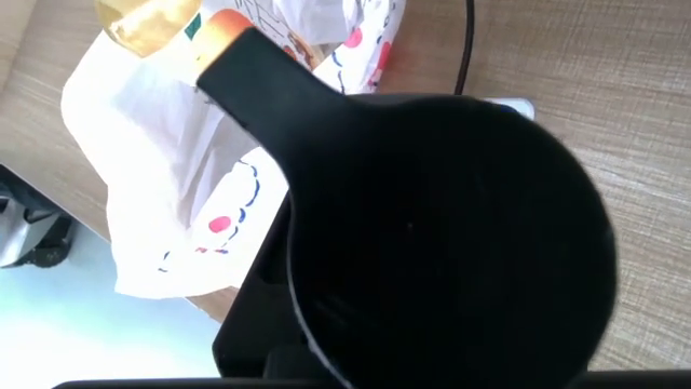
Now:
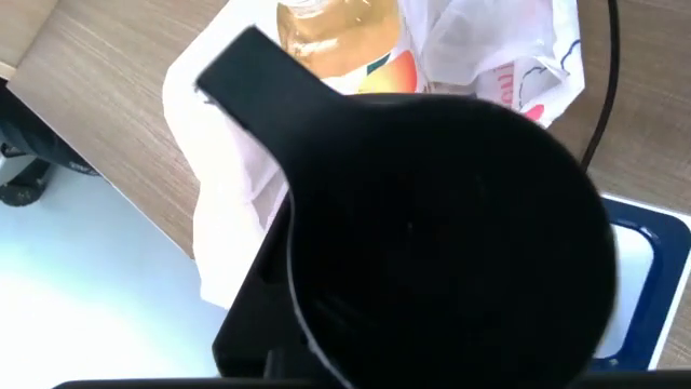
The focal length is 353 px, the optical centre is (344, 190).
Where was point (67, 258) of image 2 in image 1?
[99, 307]
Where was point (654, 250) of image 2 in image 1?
hidden
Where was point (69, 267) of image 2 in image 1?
[102, 315]
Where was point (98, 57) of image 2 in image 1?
[50, 103]
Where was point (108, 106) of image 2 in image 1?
[62, 145]
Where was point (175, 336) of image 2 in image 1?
[207, 363]
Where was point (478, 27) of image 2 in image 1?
out of view
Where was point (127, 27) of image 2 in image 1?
[70, 70]
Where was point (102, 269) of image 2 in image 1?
[130, 312]
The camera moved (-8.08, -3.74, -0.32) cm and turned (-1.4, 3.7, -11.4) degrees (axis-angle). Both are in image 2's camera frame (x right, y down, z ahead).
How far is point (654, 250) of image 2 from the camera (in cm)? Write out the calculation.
Match in image 1: hidden, so can't triangulate
Estimated depth ≈ 21.6 cm
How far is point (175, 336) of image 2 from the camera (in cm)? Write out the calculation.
Match in image 1: (207, 363)
Lens distortion: small
Without the rotation = (207, 363) rotated by (1.4, -3.7, 11.4) degrees = (150, 324)
Shift in x = 150 - 175 = -25 px
Pixels from centre = 150 - 344 = -194 px
Depth = (focal length × move right - pixels from centre × move ahead) / shift = (353 × (-8.08) - (-194) × (-0.32)) / (-25) = (-2852.24 - 62.08) / (-25) = -2914.32 / (-25) = 116.6 cm
